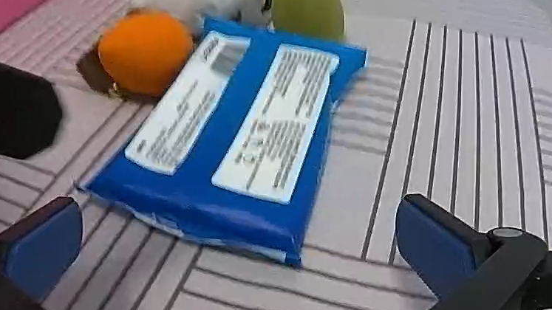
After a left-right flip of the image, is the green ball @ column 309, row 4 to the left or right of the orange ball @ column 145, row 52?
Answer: Left
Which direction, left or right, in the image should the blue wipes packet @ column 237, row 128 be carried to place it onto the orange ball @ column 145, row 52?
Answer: Left
